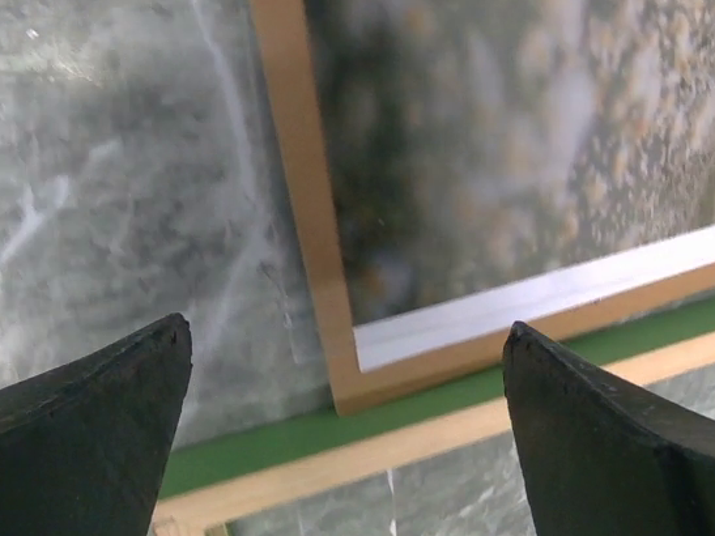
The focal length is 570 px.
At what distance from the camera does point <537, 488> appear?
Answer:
11.4 centimetres
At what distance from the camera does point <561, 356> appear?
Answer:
11.3 centimetres
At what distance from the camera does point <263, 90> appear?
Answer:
14.4 centimetres
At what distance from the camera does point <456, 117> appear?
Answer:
15.7 centimetres
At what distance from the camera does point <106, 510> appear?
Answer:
10.1 centimetres
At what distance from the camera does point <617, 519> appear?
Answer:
7.8 centimetres
